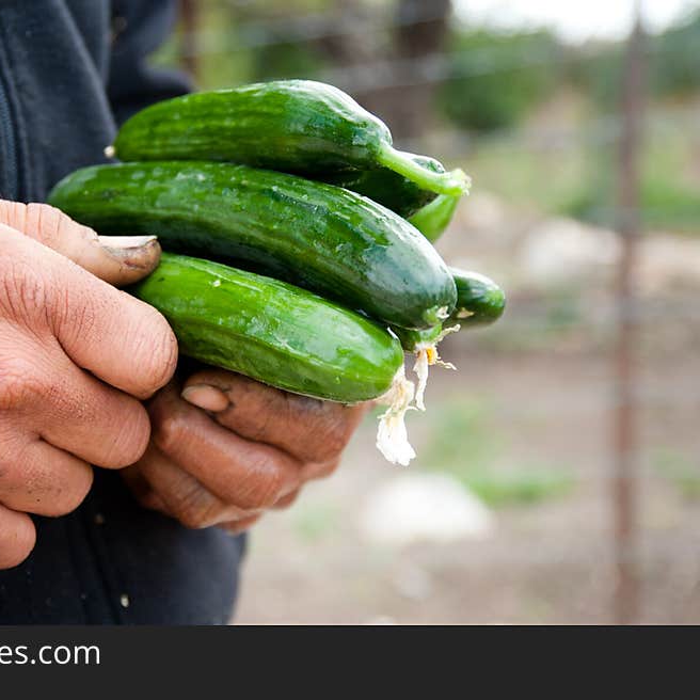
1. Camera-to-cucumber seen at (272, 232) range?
47.8 centimeters
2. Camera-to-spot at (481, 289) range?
52.3 centimeters
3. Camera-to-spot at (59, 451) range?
47.3 centimeters
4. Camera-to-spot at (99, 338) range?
46.3 centimeters
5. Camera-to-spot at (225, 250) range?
49.7 centimeters
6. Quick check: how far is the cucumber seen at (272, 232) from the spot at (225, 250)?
2.5 centimeters
